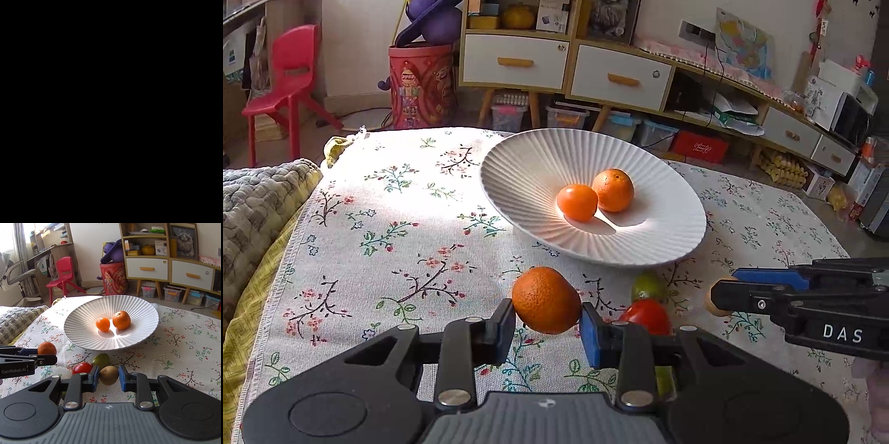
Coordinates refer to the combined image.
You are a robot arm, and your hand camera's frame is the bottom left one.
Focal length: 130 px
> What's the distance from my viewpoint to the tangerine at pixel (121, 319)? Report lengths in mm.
Looks like 269 millimetres.
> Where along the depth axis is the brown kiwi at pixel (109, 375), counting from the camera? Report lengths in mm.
127 millimetres or so.
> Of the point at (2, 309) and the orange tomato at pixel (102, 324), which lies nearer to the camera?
The orange tomato at pixel (102, 324) is closest.
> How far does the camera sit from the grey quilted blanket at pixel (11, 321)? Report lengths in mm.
Its depth is about 348 millimetres.
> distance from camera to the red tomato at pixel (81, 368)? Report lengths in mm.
Looks like 188 millimetres.
